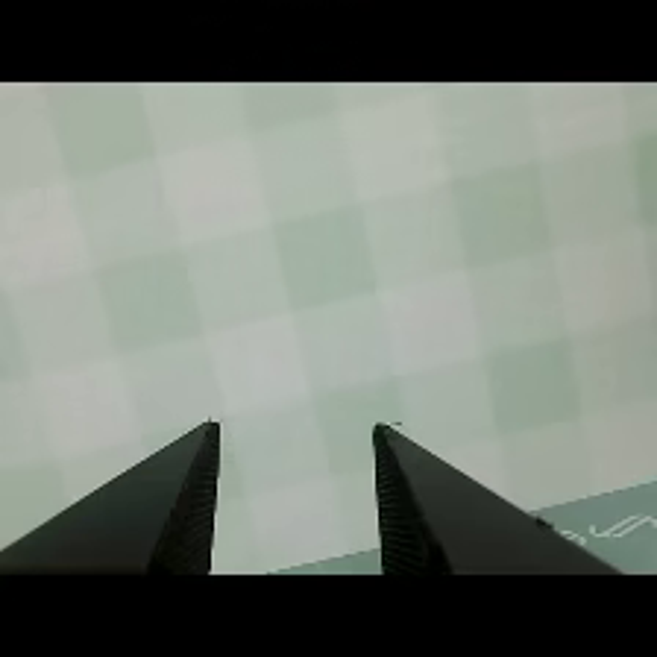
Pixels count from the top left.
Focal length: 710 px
The camera sees point 221,274 at a depth of 308 millimetres.
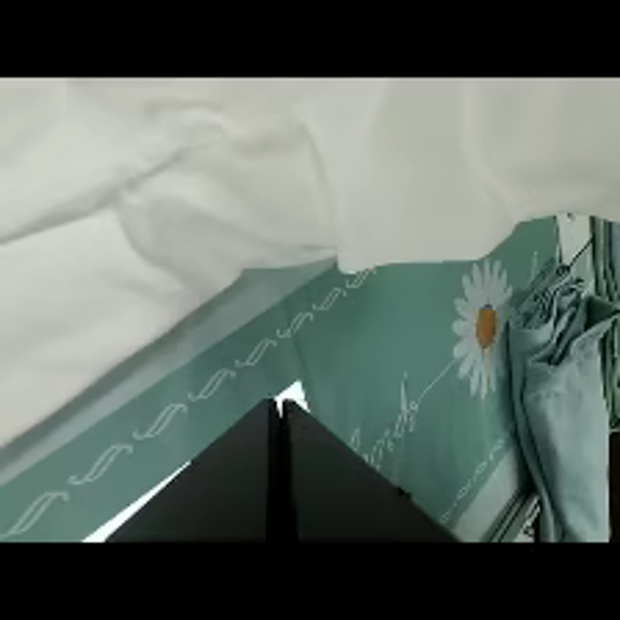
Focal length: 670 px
The camera sees point 42,499 at a depth of 282 millimetres.
